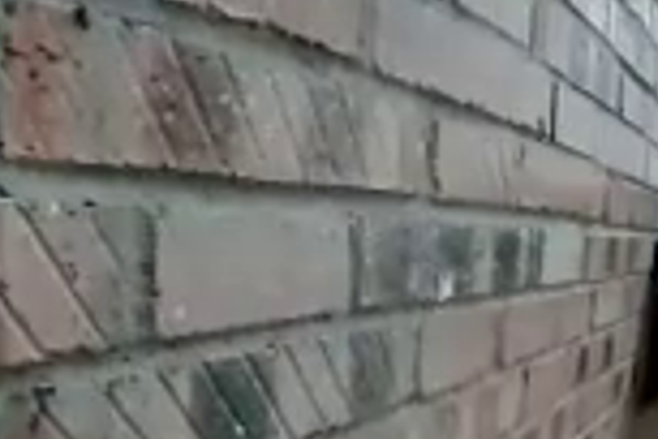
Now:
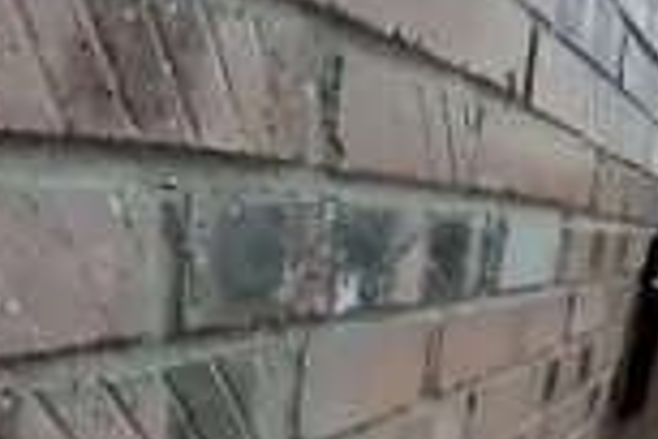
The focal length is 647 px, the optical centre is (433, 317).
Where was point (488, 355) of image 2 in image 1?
[536, 338]
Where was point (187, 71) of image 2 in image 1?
[360, 140]
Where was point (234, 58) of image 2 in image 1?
[382, 130]
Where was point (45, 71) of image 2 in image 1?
[294, 144]
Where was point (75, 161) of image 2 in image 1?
[308, 200]
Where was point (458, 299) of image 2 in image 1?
[513, 292]
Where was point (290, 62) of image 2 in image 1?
[410, 130]
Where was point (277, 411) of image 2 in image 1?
[407, 369]
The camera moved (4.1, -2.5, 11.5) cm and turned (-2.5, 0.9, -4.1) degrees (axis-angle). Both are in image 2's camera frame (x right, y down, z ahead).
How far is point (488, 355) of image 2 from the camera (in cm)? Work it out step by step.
In image 1: (536, 338)
Lens distortion: small
Without the rotation = (536, 338) rotated by (2.5, -0.9, 4.1) degrees = (525, 317)
Shift in y = 317 - 355 = -38 px
Pixels from centre = 317 - 317 = 0 px
Depth = (focal length * move down - pixels from centre * move ahead) / shift = (647 * (-2.5) - 0 * 11.5) / (-38) = (-1617.5 - 0) / (-38) = -1617.5 / (-38) = 42.6 cm
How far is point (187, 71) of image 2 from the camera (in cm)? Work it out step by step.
In image 1: (360, 140)
Lens distortion: too large to triangulate
Depth ≈ 18.2 cm
